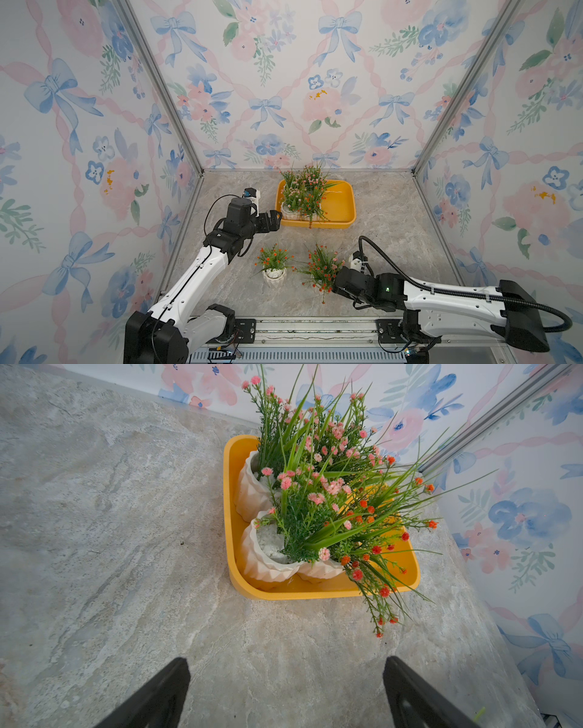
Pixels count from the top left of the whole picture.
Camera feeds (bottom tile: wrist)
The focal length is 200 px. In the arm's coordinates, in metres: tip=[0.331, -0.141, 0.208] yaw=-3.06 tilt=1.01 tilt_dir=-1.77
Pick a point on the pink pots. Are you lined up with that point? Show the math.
Pink pots: pixel (252, 490)
Spot straight below the gripper: (224, 664)
Offset right in the image ~ 0.000 m
Offset up in the image ~ 0.205 m
Image right, in the arm's axes = (cos(yaw), sin(yaw)) = (cos(-3.06), sin(-3.06)) = (-0.997, -0.082)
Image up, in the arm's axes = (-sin(yaw), cos(yaw)) = (0.082, -0.997)
Move = offset right * image right + offset up * image up = 0.000 * (-0.997, -0.082) + 0.205 * (0.082, -0.997) = (0.017, -0.204) m
Target = tip + move = (0.331, -0.141) + (0.017, -0.204) = (0.348, -0.345) m
Distance to move = sqrt(0.017**2 + (-0.204)**2) = 0.205 m
Lined up (within 0.02 m)? 0.205 >= 0.02, so no
